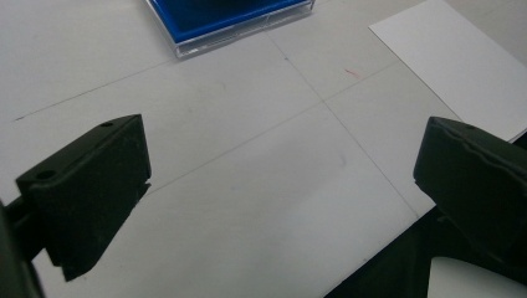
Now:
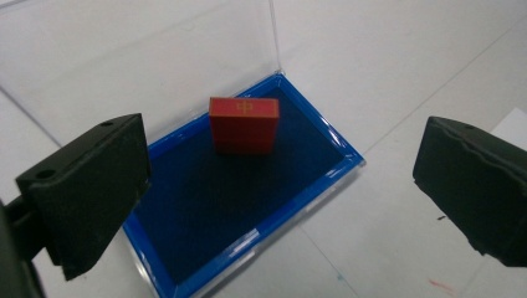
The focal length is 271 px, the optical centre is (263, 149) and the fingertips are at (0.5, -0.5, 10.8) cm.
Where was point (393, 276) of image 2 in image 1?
[321, 63]
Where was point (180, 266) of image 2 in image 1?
[185, 24]
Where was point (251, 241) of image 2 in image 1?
[231, 20]
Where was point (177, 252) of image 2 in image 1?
[183, 18]
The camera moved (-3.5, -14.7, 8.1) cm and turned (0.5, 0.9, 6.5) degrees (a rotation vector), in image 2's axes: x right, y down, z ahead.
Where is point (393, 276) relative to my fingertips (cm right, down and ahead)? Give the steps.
Same point in image 1: (321, 63)
Lens distortion: small
With the camera's turn undone = (321, 63) rotated by (-0.5, -0.9, -6.5) degrees = (307, 60)
Disparity in y = 60 - 276 = -216 px
Pixels from centre = 60 - 149 = -89 px
Depth = (focal length * move down - pixels from centre * move ahead) / disparity = (271 * (-14.7) - (-89) * 8.1) / (-216) = (-3983.7 - (-720.9)) / (-216) = -3262.8 / (-216) = 15.1 cm
Right of the camera = (x - centre x) * depth / focal length = (393 - 263) * 15.1 / 271 = 7.2 cm
Down from the camera = (y - centre y) * depth / focal length = (276 - 149) * 15.1 / 271 = 7.1 cm
Offset = (right, down, depth) - fingertips = (7.2, 7.1, 15.1) - (0.5, -0.5, 10.8) = (6.7, 7.6, 4.3) cm
Would the fingertips close on that exact spot? no
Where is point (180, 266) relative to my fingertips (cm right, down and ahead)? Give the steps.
Same point in image 1: (185, 24)
Lens distortion: small
With the camera's turn undone = (185, 24) rotated by (-0.5, -0.9, -6.5) degrees = (167, 36)
Disparity in y = 36 - 266 = -230 px
Pixels from centre = 36 - 149 = -113 px
Depth = (focal length * move down - pixels from centre * move ahead) / disparity = (271 * (-14.7) - (-113) * 8.1) / (-230) = (-3983.7 - (-915.3)) / (-230) = -3068.4 / (-230) = 13.3 cm
Right of the camera = (x - centre x) * depth / focal length = (180 - 263) * 13.3 / 271 = -4.1 cm
Down from the camera = (y - centre y) * depth / focal length = (266 - 149) * 13.3 / 271 = 5.7 cm
Offset = (right, down, depth) - fingertips = (-4.1, 5.7, 13.3) - (0.5, -0.5, 10.8) = (-4.6, 6.2, 2.5) cm
Would the fingertips close on that exact spot? no
